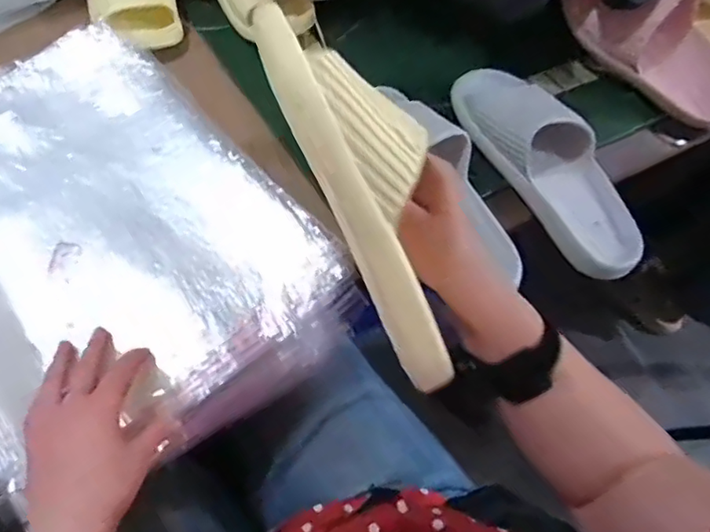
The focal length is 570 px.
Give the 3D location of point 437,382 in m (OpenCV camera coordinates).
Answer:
(0.048, 0.071, 0.365)

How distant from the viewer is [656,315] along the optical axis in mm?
1552

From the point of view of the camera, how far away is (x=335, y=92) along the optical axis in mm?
302

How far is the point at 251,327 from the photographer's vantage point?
0.472m

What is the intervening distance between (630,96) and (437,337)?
23.61 inches

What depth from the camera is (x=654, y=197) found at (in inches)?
55.63

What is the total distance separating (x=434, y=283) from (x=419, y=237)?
36 mm

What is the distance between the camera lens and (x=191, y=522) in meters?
0.520

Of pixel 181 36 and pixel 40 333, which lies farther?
pixel 181 36

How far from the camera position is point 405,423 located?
597 millimetres

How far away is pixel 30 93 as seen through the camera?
54.3cm

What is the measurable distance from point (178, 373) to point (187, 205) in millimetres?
158

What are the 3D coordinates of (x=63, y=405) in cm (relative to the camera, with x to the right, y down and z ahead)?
(-20.5, 9.9, 37.3)

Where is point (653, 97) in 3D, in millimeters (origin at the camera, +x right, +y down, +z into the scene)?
(361, -210, 790)

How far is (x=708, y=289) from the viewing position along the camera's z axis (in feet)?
4.847

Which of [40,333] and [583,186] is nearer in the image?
[40,333]

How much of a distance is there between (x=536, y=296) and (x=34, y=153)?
1375 millimetres

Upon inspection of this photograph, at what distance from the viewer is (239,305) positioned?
1.566 feet

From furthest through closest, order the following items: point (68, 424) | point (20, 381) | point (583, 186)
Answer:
point (583, 186) > point (20, 381) > point (68, 424)

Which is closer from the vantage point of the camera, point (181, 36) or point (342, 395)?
point (342, 395)

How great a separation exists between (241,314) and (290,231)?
0.289ft

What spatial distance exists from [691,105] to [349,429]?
584 mm

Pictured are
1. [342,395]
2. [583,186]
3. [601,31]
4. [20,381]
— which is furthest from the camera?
[601,31]
